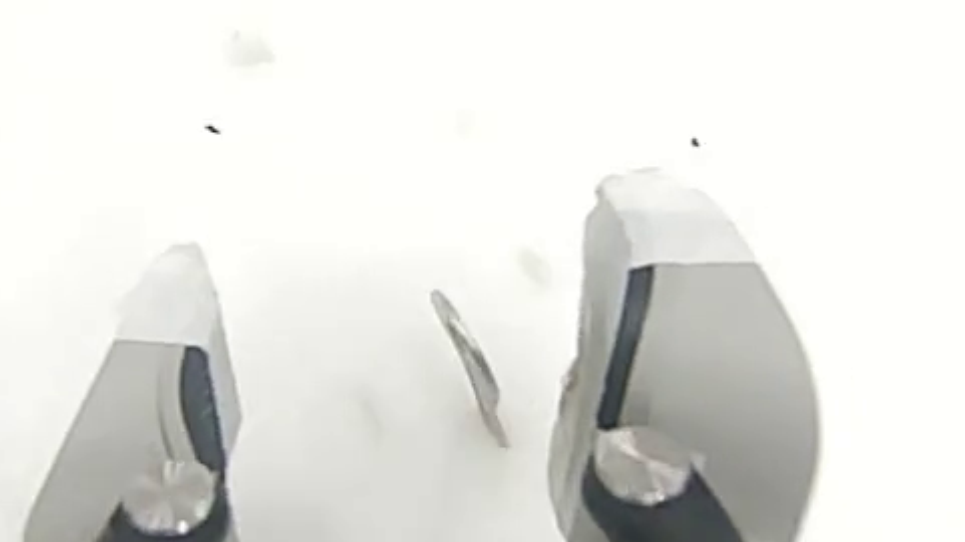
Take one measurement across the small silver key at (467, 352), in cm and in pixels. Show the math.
True span ≈ 3.0 cm
Edges: (440, 290), (508, 442)
Span in pixels = √((508 - 440)² + (442 - 290)²) = 167 px
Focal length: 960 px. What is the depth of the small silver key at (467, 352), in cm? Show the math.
Distance from the camera = focal length · true span / span in pixels = 960 · 3.0 / 167 = 17.2 cm
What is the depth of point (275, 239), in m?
0.173
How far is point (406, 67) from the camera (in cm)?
18.4
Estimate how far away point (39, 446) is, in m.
0.160
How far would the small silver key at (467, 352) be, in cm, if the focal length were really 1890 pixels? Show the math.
Distance from the camera = focal length · true span / span in pixels = 1890 · 3.0 / 167 = 34.0 cm
